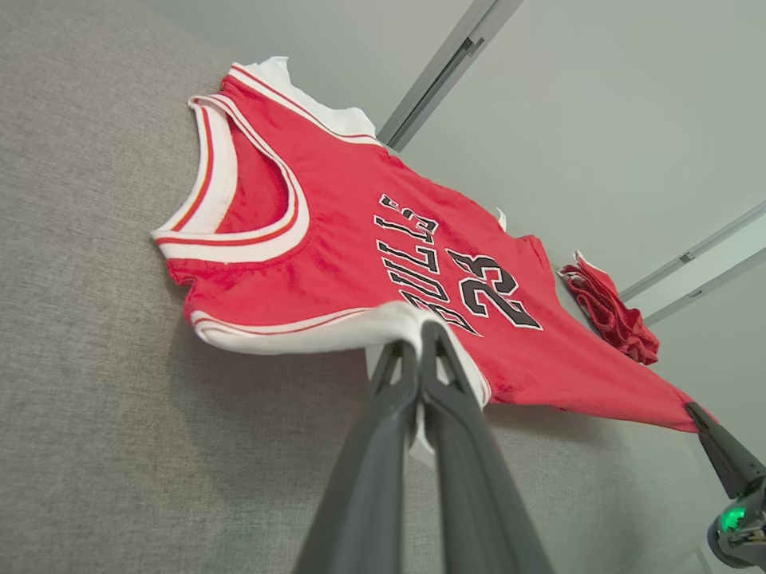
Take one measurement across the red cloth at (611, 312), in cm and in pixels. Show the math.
Real size: about 19.2 cm
Edges: (571, 265), (653, 362)
Apparent size = sqrt((653 - 571)^2 + (362 - 265)^2) = 127 px
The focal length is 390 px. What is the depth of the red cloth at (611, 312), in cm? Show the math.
Distance from the camera = focal length * real size / apparent size = 390 * 19.2 / 127 = 59.0 cm
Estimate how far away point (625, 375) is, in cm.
35.7
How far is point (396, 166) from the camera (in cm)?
43.0
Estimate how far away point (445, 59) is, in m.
0.70
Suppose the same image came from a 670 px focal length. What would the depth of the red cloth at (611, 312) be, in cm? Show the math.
Distance from the camera = focal length * real size / apparent size = 670 * 19.2 / 127 = 101.3 cm
